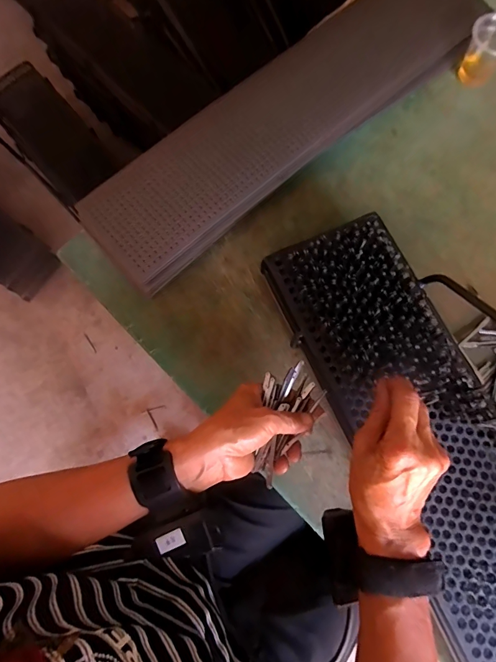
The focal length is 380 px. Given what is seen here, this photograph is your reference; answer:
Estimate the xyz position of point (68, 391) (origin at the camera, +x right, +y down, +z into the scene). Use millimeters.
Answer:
(-473, 158, 1010)

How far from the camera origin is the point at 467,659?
1.048ft

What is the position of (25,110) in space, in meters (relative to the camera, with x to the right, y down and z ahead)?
(-0.629, -0.624, 1.099)

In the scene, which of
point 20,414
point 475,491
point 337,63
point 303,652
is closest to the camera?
point 475,491

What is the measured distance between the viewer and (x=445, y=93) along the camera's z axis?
21.92 inches

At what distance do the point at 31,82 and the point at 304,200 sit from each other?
3.361 ft

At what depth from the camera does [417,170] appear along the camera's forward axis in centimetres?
52.3

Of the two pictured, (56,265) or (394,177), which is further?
(56,265)

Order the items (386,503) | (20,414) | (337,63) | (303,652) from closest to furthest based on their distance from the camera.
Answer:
1. (386,503)
2. (303,652)
3. (337,63)
4. (20,414)

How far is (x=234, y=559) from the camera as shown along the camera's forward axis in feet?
1.43

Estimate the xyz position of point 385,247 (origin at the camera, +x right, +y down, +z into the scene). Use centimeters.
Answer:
(14.9, -9.0, 40.8)

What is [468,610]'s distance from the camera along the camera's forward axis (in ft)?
1.08

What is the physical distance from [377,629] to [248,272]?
1.224ft

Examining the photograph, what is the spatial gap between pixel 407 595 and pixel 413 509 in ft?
0.19

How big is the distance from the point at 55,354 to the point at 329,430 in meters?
0.87

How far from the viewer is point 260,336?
1.518 feet

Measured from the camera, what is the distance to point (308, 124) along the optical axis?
19.29 inches

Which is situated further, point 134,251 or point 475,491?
point 134,251

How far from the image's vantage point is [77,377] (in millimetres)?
1039

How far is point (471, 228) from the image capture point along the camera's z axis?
495mm

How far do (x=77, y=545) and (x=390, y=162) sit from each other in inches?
22.42

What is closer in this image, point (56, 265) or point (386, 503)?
point (386, 503)

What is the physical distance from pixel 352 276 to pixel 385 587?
0.27 m
